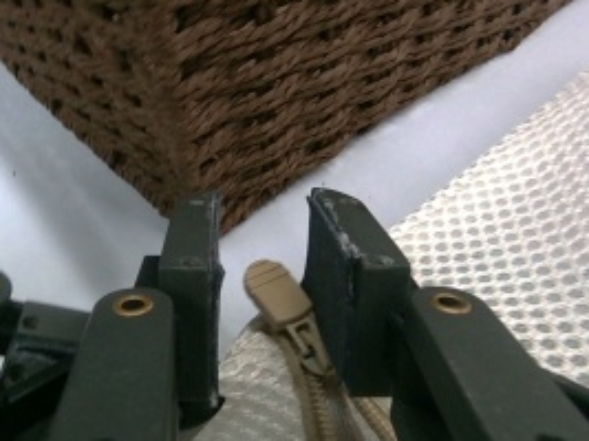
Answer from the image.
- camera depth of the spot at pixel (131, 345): 6.0 centimetres
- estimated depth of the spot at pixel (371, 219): 8.3 centimetres
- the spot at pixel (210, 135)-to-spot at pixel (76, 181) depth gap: 5.2 centimetres
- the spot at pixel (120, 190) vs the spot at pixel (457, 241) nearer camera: The spot at pixel (457, 241)
